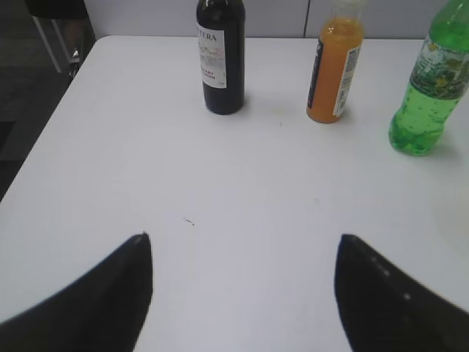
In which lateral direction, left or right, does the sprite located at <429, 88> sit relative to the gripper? Relative to the end effector, the sprite located at <429, 88> falls on the right.
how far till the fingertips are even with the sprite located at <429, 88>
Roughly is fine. The sprite located at <429, 88> lies ahead of the gripper tips, along the gripper axis, by 11 in.
